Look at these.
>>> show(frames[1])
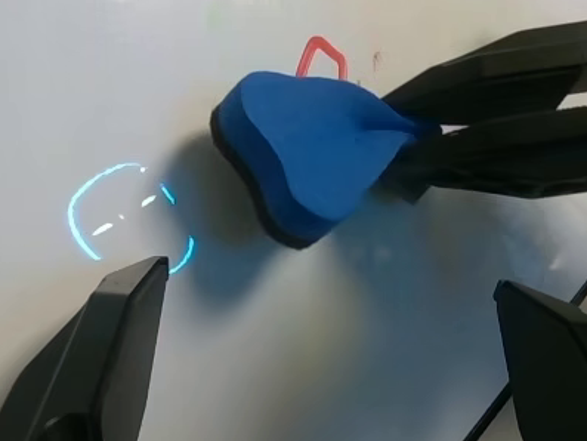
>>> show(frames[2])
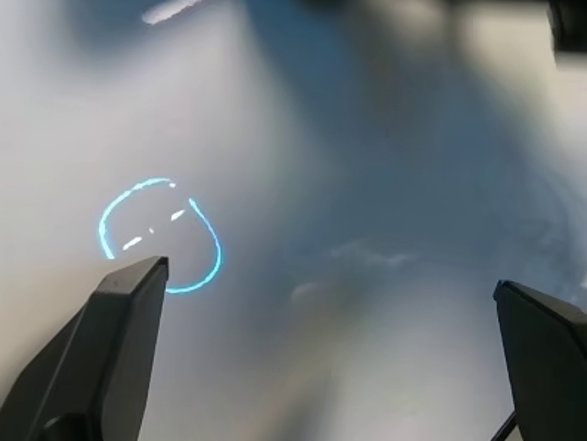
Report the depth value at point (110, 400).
7.7 cm

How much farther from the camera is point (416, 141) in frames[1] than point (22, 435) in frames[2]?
11.1 cm

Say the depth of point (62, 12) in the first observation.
14.9 cm

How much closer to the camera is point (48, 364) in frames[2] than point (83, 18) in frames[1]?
7.3 cm

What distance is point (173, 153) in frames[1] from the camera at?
16.3 cm

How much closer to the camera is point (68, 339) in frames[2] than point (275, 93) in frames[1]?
6.9 cm

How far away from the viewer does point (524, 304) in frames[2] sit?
11.3 cm

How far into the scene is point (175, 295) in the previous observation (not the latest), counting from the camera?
15.8 cm

